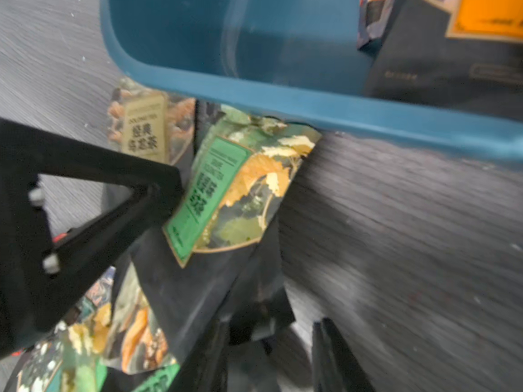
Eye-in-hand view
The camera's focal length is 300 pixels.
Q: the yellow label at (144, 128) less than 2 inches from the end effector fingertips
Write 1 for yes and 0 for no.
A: 0
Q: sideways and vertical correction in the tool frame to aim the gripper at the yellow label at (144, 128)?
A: left by 2.9 inches and up by 1.0 inches
